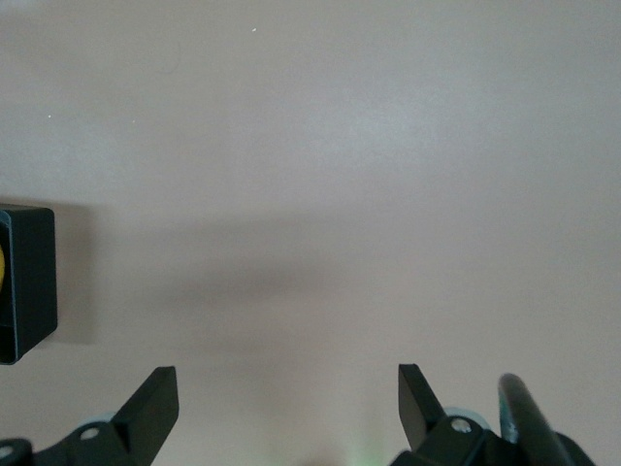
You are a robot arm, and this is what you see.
From where the picture was taken, the box @ 27,282 is about 0.578 meters away.
The spot at 141,275 lies at roughly 0.653 meters from the camera.
Relative to the camera, the spot at 586,416 sits at a depth of 0.666 meters.
The depth at the spot at 257,170 is 0.614 meters.
Measured from the camera, the spot at 254,347 is 0.667 meters away.
The spot at 42,148 appears at a camera distance of 0.620 meters.
A string stretched from the box @ 27,282 to the spot at 257,170 would measure 0.398 meters.
